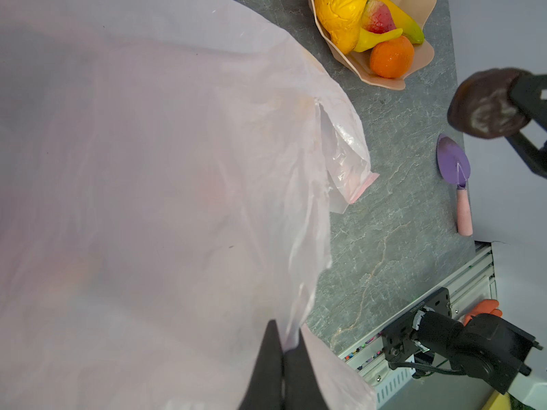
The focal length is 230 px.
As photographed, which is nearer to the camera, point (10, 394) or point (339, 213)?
point (10, 394)

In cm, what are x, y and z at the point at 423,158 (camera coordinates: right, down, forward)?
(30.4, -8.8, 46.5)

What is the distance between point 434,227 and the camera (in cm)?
48.3

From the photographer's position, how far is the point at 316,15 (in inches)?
10.78

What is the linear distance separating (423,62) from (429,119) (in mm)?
164

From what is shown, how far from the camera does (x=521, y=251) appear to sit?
538mm

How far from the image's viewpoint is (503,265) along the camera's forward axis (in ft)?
1.893

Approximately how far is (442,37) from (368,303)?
1.829 feet

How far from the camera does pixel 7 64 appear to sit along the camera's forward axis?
18.4 centimetres

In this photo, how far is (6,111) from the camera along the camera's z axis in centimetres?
18.5

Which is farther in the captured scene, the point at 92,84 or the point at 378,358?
the point at 378,358

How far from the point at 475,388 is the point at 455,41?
77.0cm

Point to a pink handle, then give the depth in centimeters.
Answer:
(464,213), 50.4 centimeters

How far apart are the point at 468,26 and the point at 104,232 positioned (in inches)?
29.82

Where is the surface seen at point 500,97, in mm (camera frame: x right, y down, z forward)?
(169, -75, 169)

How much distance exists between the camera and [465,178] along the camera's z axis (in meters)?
0.495

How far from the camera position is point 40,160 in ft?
0.645

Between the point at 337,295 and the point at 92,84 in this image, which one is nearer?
the point at 92,84
